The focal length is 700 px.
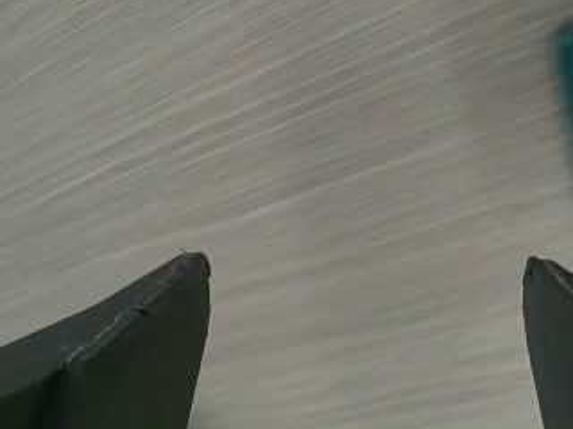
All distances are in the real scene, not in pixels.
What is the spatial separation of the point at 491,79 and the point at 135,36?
0.599ft

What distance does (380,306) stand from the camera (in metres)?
0.308

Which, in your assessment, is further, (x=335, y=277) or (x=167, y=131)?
(x=167, y=131)

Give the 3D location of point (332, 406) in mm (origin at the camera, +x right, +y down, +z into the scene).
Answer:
(22, 90, 330)

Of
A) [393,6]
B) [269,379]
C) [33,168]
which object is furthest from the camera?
[33,168]

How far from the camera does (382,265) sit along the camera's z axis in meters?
0.304

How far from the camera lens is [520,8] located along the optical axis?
0.255 metres

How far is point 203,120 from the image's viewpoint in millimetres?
342

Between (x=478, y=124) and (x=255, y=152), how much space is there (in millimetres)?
108

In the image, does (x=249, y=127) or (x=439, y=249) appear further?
(x=249, y=127)

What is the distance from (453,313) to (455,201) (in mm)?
48

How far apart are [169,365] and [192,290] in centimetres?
1.8

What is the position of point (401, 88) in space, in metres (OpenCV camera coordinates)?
(0.048, -0.052, 0.286)

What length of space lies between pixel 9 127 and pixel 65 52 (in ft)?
0.204

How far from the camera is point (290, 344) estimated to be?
33.7cm

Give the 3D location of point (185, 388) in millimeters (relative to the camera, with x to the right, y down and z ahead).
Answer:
(-19, 33, 138)

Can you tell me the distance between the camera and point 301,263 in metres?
0.326

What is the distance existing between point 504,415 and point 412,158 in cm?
11.4

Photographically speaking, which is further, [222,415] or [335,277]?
[222,415]

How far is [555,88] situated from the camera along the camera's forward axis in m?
0.253

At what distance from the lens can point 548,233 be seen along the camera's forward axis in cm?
26.3

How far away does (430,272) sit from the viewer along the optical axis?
0.960 feet

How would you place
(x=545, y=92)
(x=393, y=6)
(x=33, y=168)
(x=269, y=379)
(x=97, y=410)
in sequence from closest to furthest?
(x=97, y=410), (x=545, y=92), (x=393, y=6), (x=269, y=379), (x=33, y=168)
